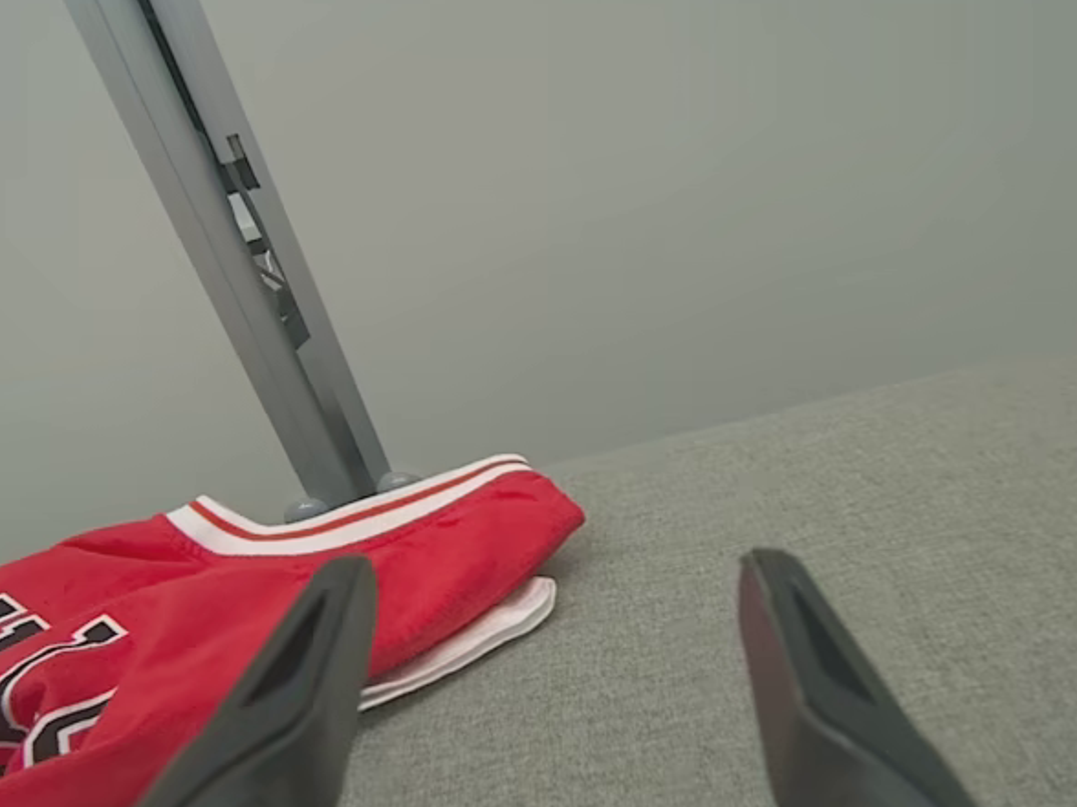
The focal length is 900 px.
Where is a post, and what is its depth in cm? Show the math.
Pixel: (191, 134)
Endpoints: (134, 147), (240, 103)
Apparent size = √((240 − 134)² + (147 − 103)²) = 115 px
Physical size ≈ 7.3 cm
Distance from the camera = focal length × physical size ÷ apparent size = 900 × 7.3 ÷ 115 = 57.1 cm
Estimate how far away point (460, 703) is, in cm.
24.7
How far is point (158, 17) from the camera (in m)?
0.538
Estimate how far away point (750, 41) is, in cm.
52.7
